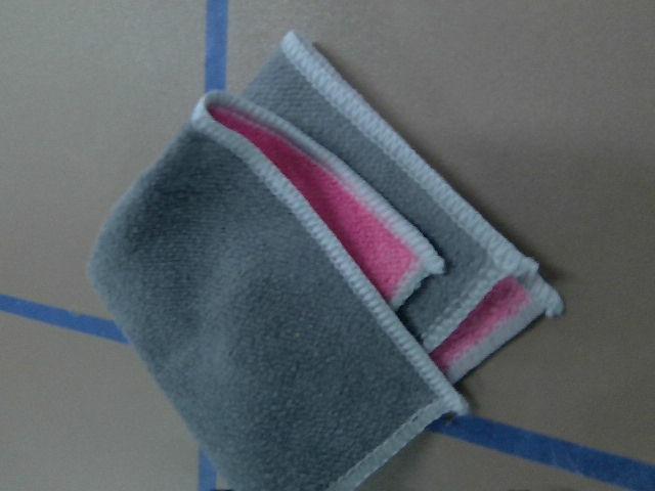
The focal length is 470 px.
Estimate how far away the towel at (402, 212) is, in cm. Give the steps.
Real span ≈ 12.1 cm
Opposite edges: (272, 56), (508, 339)
Span in the image = sqrt((508 - 272)^2 + (339 - 56)^2) = 368 px
Depth = focal length * real span / span in the image = 470 * 12.1 / 368 = 15.5 cm
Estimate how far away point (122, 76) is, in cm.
19.5
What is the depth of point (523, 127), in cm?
13.5
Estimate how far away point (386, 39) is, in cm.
14.8
